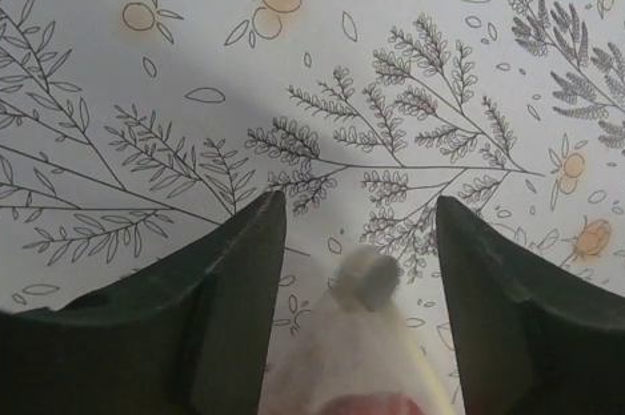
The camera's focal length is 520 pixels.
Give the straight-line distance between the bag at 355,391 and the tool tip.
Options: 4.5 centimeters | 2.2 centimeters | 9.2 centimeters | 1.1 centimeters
9.2 centimeters
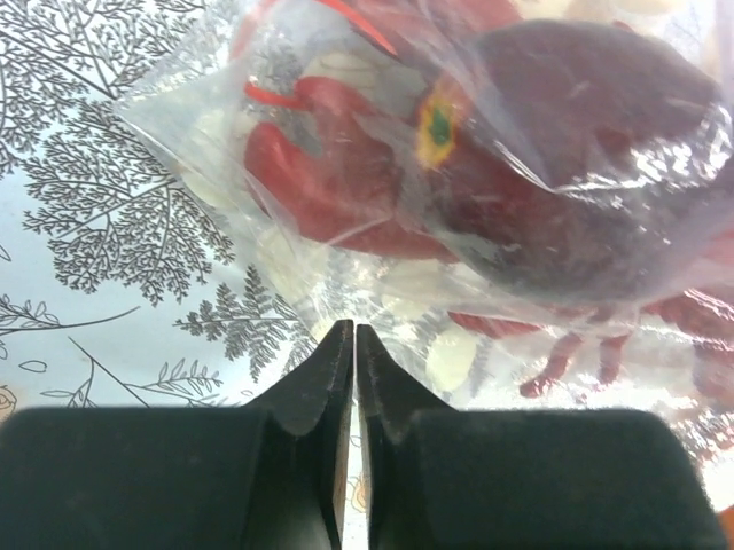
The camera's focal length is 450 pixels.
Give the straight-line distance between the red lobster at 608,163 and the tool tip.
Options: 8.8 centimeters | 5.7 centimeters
8.8 centimeters
